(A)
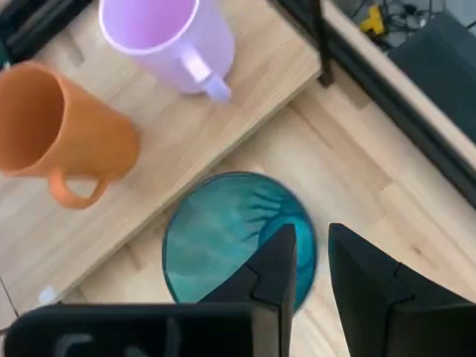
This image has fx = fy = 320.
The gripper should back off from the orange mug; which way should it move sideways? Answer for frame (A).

Right.

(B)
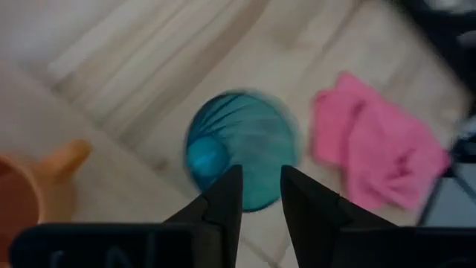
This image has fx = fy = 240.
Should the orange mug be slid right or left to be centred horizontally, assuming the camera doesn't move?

Right.

